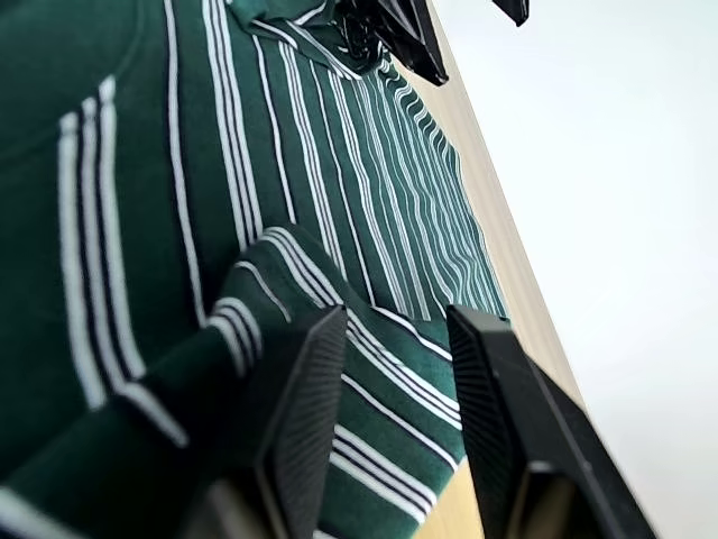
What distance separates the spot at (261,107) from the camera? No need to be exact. Approximately 16 centimeters.
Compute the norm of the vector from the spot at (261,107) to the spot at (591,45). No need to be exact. Approximately 74 centimeters.
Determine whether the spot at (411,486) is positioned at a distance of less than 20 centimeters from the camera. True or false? True.
